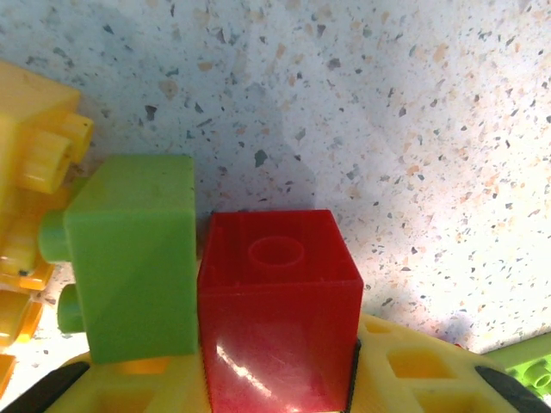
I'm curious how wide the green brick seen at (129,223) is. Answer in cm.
About 1.9 centimeters

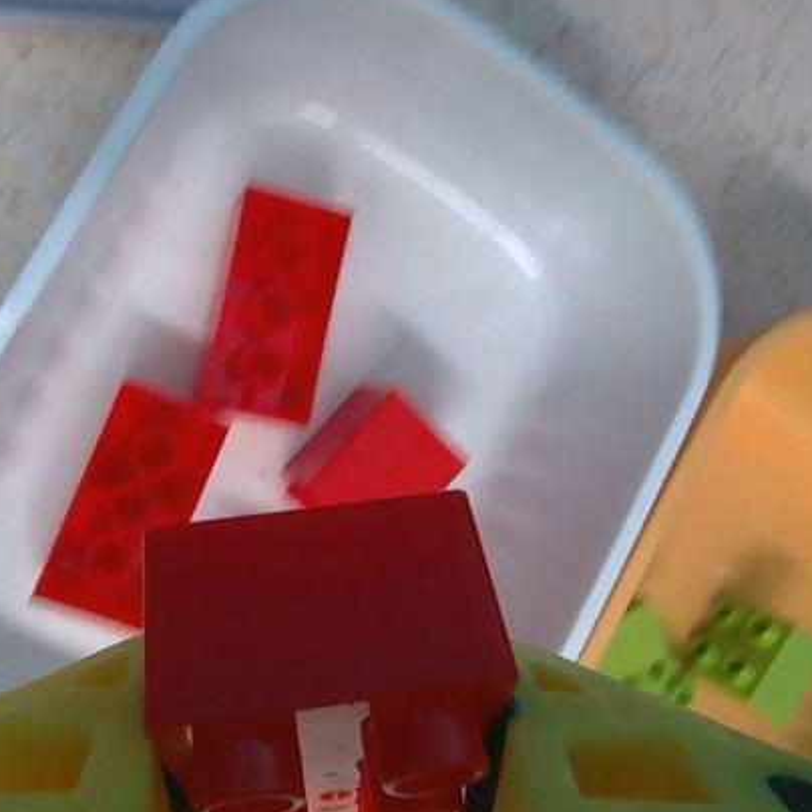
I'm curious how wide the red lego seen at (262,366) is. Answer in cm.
About 3.0 centimeters

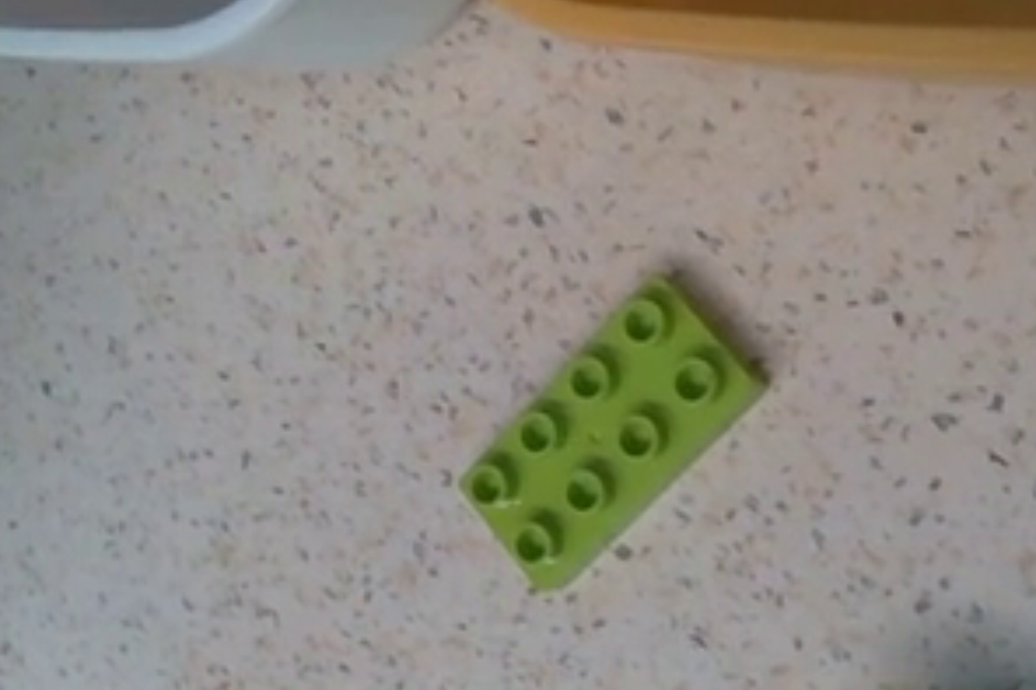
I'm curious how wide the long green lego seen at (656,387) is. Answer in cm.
About 3.2 centimeters

